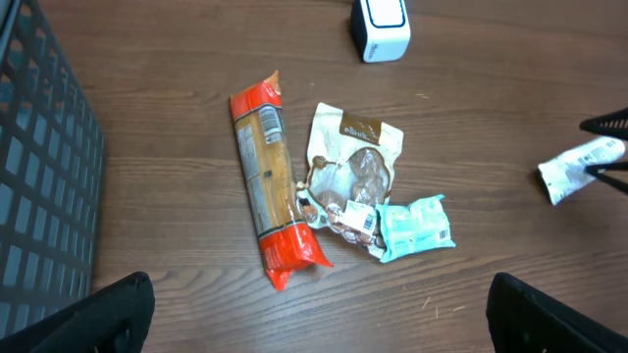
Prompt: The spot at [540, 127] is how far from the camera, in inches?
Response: It's roughly 24.8 inches from the lens.

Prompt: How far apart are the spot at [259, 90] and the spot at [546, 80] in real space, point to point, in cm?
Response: I'd say 63.4 centimetres.

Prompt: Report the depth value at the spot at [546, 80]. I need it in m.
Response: Its depth is about 0.691 metres.

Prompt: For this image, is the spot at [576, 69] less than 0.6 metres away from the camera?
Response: nope

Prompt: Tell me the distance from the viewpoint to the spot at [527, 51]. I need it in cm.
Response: The spot at [527, 51] sits about 72.1 centimetres away.

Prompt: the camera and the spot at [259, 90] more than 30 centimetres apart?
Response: yep

